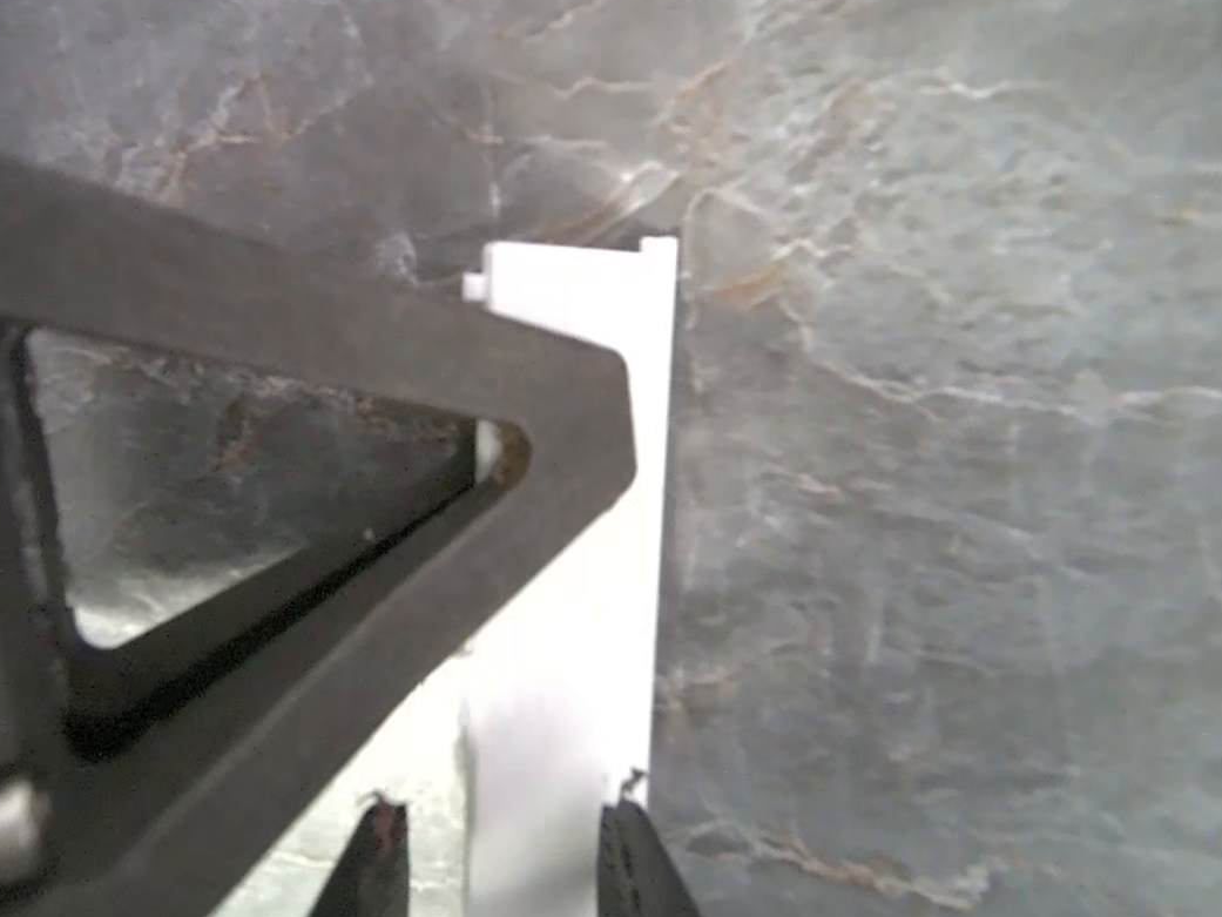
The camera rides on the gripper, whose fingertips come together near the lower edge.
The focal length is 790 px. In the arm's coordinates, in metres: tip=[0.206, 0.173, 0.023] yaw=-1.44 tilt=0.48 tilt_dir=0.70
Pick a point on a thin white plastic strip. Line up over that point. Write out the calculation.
Thin white plastic strip: at (568, 696)
Going straight down, the gripper lands at: (498, 856)
Error right in the picture ≈ 0.008 m
Error up in the picture ≈ 0.019 m
Picture right, in the arm's axes = (cos(yaw), sin(yaw)) = (cos(-1.44), sin(-1.44)) = (0.130, -0.991)
Picture up, in the arm's axes = (-sin(yaw), cos(yaw)) = (0.991, 0.130)
Move = error right × picture right + error up × picture up = 0.008 × (0.130, -0.991) + 0.019 × (0.991, 0.130) = (0.020, -0.005) m
New position = tip + move = (0.206, 0.173) + (0.020, -0.005) = (0.226, 0.168) m
Distance to move = √(0.020² + (-0.005)²) = 0.021 m
Already lined up (within 0.02 m)? 0.021 ≥ 0.02, so no
